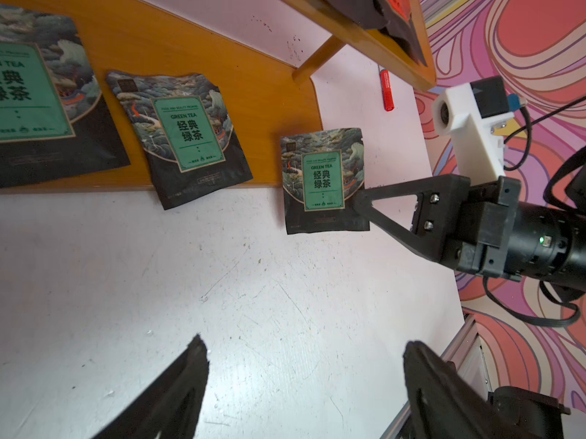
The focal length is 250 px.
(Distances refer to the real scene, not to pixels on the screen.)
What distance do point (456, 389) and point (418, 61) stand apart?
0.623ft

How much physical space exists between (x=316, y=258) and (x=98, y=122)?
209mm

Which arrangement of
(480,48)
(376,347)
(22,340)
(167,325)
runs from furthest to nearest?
1. (480,48)
2. (376,347)
3. (167,325)
4. (22,340)

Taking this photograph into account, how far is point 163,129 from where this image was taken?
175mm

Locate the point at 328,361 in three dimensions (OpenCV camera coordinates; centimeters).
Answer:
(3.8, 13.9, 25.7)

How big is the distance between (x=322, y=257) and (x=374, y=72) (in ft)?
1.220

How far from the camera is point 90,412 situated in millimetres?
142

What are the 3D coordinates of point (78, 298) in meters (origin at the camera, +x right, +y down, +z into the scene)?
(-0.121, 0.042, 0.146)

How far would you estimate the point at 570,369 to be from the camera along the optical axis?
1.526ft

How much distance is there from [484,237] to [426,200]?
53 millimetres

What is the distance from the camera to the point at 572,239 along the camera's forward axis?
168 mm

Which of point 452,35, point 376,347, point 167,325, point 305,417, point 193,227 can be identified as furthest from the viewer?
point 452,35

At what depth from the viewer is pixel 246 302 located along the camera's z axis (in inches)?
8.31

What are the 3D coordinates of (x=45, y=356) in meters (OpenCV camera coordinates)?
(-0.127, 0.066, 0.135)

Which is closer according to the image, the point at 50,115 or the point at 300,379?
the point at 50,115

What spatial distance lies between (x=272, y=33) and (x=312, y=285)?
27.6 cm

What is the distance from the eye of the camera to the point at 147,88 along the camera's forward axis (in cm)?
17.3

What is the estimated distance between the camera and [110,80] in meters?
0.161

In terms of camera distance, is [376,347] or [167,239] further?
[376,347]

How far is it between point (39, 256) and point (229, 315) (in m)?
0.117

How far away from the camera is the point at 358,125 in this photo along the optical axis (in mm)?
384

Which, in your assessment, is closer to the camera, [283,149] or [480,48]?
[283,149]

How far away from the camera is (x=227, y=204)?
0.708ft
